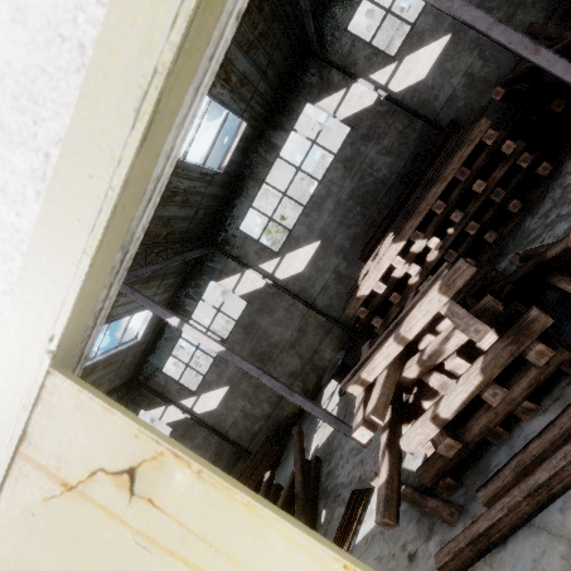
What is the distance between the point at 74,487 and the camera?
76 centimetres

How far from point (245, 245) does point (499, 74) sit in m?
10.6

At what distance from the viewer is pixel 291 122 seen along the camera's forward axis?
16089mm

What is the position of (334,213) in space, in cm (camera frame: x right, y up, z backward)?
(187, 276, -1651)

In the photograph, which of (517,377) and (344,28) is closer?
(517,377)

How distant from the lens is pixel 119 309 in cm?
1390

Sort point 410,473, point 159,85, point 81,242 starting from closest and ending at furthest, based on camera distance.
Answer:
point 159,85 < point 81,242 < point 410,473

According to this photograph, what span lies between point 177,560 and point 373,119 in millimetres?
16632

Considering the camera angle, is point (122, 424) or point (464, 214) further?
point (464, 214)

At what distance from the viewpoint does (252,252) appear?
56.7ft

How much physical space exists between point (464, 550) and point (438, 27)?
1581 centimetres

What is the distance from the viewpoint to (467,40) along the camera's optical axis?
1484 centimetres

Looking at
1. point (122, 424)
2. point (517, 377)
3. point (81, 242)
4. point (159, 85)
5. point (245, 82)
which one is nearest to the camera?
point (159, 85)

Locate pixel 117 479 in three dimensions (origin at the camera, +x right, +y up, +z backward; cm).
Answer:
(-33, -38, -74)

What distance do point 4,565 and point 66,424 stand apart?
1.53 ft

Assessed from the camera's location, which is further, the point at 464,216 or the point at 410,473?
the point at 464,216

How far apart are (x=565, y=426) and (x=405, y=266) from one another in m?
6.29

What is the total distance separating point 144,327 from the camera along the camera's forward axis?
17.0m

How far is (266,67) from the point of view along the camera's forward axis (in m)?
13.9

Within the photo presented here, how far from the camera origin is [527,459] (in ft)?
15.5

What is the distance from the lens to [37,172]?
67cm

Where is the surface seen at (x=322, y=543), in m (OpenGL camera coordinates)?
(0.06, -0.47, -0.70)

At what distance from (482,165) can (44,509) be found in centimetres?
1076
